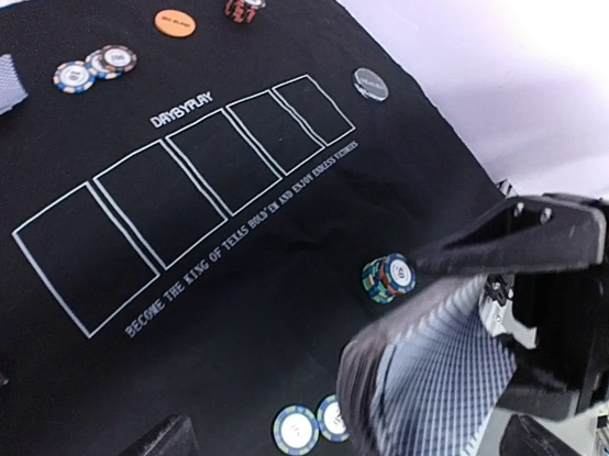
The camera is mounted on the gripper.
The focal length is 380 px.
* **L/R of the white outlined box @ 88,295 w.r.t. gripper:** Left
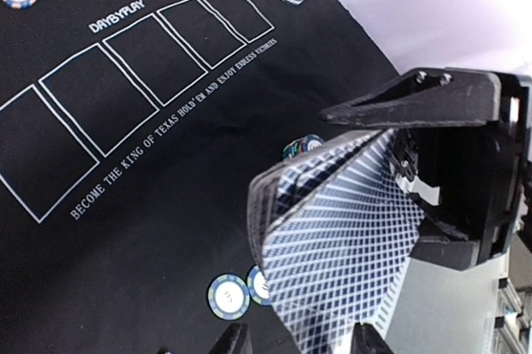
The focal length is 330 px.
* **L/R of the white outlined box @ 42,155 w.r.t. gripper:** Left
